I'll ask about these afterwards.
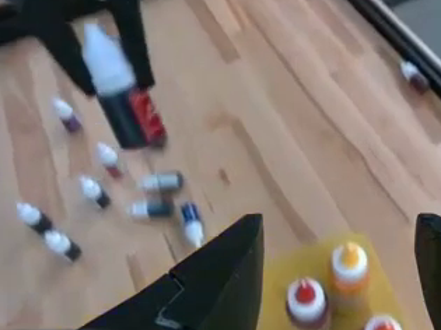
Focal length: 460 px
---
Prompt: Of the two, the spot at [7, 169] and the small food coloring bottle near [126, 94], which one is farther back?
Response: The spot at [7, 169].

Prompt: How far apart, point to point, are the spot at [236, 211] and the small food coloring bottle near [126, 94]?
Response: Approximately 33 centimeters.

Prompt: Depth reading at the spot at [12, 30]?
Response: Approximately 72 centimeters.

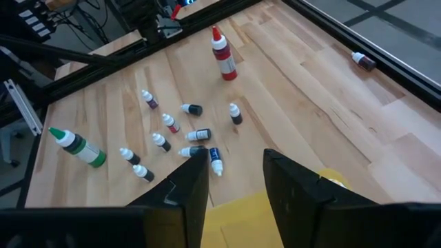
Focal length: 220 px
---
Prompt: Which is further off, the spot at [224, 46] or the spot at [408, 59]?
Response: The spot at [408, 59].

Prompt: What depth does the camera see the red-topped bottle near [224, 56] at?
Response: Approximately 44 centimeters.

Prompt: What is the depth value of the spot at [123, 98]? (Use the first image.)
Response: Approximately 18 centimeters.

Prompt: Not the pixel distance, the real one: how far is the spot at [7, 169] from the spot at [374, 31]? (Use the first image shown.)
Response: Approximately 50 centimeters.

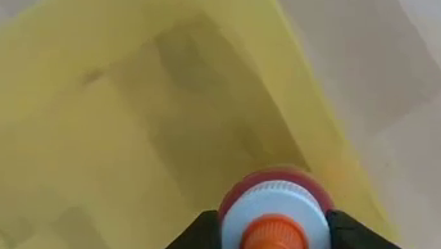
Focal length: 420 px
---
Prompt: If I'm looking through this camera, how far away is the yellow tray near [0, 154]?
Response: Approximately 21 centimeters.

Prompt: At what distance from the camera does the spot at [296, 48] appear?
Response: Approximately 20 centimeters.

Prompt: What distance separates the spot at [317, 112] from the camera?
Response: Approximately 19 centimeters.

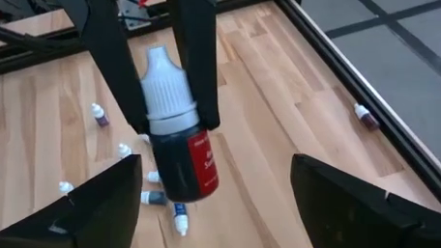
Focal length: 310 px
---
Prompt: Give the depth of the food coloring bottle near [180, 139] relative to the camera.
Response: Approximately 9 centimeters.

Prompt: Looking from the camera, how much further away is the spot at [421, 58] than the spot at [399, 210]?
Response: Approximately 169 centimeters.

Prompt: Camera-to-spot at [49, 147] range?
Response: Approximately 51 centimeters.

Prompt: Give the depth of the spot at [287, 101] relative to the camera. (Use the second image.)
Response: Approximately 41 centimeters.

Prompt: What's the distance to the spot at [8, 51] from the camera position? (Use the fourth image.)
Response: Approximately 63 centimeters.

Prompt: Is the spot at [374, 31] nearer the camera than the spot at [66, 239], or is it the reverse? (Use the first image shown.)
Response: The spot at [66, 239].

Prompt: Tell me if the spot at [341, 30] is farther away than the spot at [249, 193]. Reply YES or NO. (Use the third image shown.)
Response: YES.

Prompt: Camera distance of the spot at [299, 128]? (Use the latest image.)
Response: Approximately 51 centimeters.

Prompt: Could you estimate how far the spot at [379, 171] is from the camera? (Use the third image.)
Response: Approximately 19 centimeters.

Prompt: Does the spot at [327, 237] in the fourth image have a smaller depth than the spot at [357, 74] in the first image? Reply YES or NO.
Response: YES.

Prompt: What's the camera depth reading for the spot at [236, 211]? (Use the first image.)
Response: Approximately 49 centimeters.

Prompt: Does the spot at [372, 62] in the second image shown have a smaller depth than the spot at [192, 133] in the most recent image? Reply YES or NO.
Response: NO.

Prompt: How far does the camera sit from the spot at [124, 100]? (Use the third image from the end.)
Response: Approximately 55 centimeters.

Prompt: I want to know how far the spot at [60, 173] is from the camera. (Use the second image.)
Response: Approximately 47 centimeters.

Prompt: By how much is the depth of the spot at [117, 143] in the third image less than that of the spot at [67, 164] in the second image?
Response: 28 centimeters.

